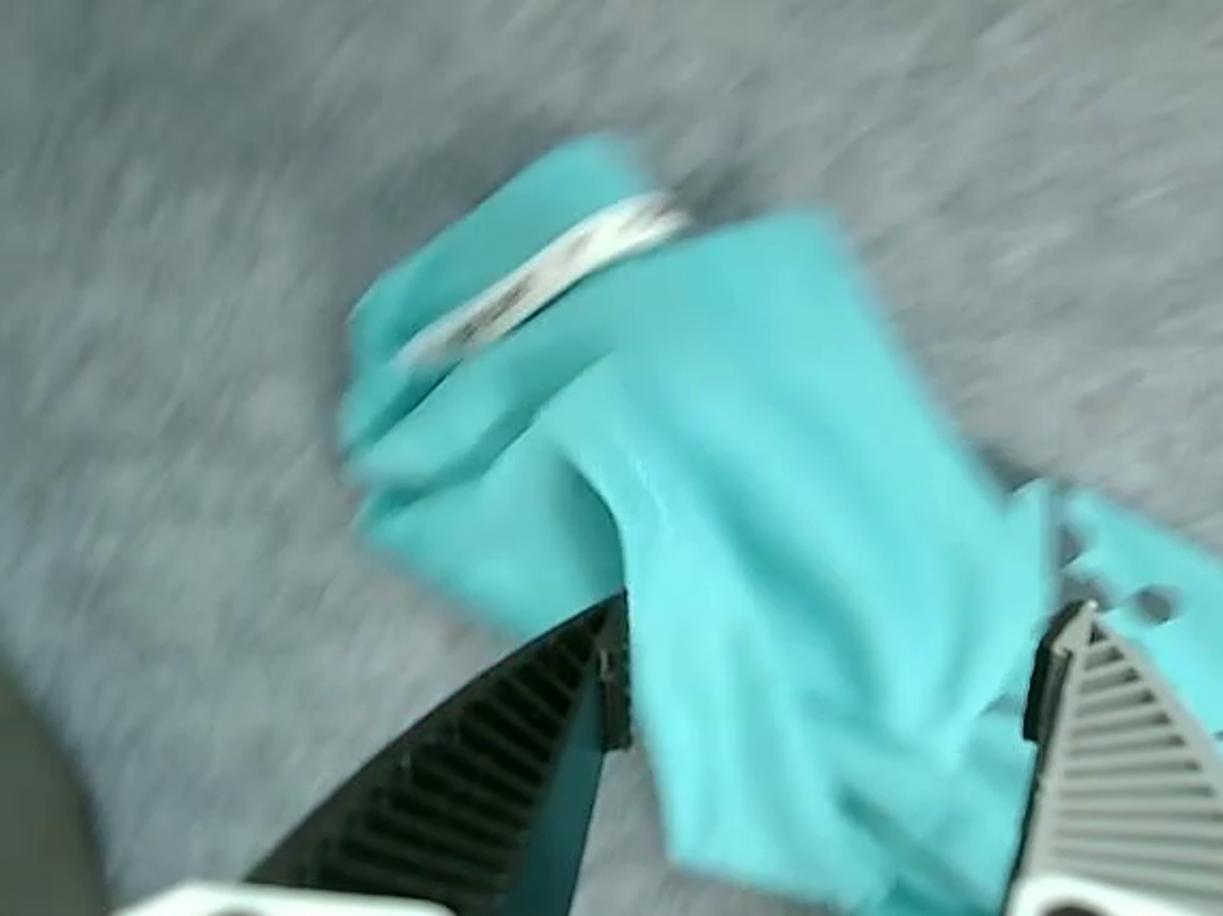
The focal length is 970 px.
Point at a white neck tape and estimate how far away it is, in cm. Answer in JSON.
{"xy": [550, 273], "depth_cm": 21.5}
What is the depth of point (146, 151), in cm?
21.5
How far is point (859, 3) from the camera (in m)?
0.203
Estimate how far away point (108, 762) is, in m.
0.247
